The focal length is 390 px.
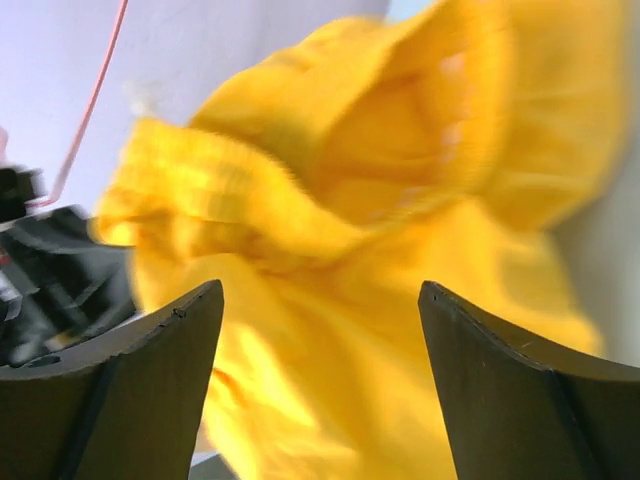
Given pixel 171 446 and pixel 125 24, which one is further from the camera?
pixel 125 24

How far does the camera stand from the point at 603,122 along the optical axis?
0.925ft

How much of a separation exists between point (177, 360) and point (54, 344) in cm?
23.4

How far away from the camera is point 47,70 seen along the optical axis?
1.757ft

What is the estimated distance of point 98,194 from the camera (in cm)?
63.0

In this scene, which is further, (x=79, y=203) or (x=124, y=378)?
(x=79, y=203)

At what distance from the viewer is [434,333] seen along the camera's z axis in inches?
5.06

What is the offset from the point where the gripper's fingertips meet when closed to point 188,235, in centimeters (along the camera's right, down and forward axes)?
(-8.6, -2.1, 10.1)

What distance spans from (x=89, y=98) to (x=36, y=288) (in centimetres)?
40.8

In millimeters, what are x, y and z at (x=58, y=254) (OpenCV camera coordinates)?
(-189, 8, 275)

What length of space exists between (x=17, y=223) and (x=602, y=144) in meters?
0.433

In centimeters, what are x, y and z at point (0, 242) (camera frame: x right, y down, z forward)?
(-23.0, 0.0, 27.4)

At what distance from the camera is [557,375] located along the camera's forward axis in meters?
0.062

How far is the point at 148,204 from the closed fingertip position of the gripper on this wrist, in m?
0.162

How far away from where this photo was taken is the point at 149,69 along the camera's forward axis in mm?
579

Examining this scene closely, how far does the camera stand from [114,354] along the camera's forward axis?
7.7 centimetres

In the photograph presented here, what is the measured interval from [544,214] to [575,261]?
0.167 feet

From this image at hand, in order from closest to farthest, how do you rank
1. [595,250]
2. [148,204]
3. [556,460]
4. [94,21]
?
[556,460], [148,204], [595,250], [94,21]

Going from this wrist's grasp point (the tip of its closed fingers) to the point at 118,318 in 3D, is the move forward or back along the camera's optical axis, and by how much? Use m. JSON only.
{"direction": "forward", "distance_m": 0.127}

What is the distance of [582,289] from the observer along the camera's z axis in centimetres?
29.9

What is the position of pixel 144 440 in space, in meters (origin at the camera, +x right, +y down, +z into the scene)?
(-0.039, 0.043, 0.084)

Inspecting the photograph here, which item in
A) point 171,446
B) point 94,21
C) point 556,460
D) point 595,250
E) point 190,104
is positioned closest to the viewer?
point 556,460

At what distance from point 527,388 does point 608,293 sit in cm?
27.2

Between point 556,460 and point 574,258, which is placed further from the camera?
point 574,258

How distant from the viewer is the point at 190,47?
1.920 feet

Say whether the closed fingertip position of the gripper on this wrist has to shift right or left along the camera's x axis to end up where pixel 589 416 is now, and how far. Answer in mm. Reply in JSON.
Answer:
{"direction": "right", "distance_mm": 39}

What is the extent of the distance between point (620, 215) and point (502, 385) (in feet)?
0.892
